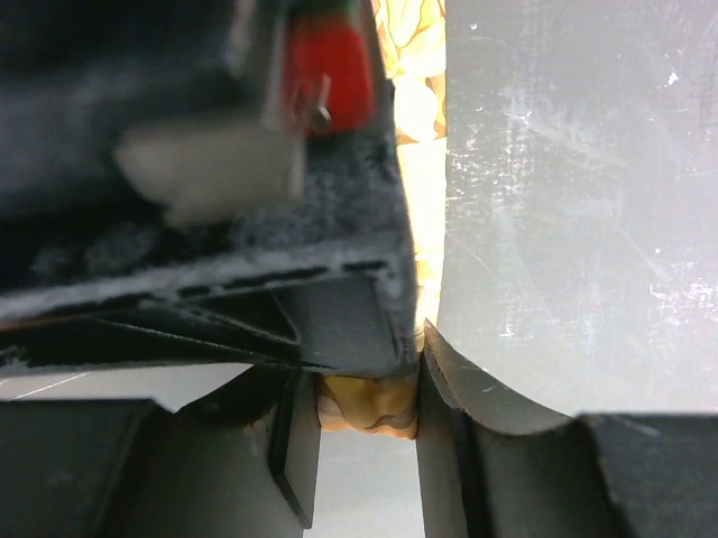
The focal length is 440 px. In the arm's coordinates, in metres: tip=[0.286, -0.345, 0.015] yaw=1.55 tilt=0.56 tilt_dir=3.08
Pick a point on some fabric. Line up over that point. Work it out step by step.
Fabric: pixel (373, 406)
Going straight down, the gripper lands at: (367, 325)
Error right in the picture ≈ 0.000 m
Error up in the picture ≈ -0.009 m
Picture right, in the arm's axes = (cos(yaw), sin(yaw)) = (cos(1.55), sin(1.55)) = (0.021, 1.000)
Picture up, in the arm's axes = (-sin(yaw), cos(yaw)) = (-1.000, 0.021)
Move = error right × picture right + error up × picture up = 0.000 × (0.021, 1.000) + (-0.009) × (-1.000, 0.021) = (0.009, 0.000) m
New position = tip + move = (0.286, -0.345) + (0.009, 0.000) = (0.295, -0.345) m
Distance to move = √(0.009² + 0.000²) = 0.009 m
Lined up before the move (within 0.02 m)? 0.009 < 0.02, so yes
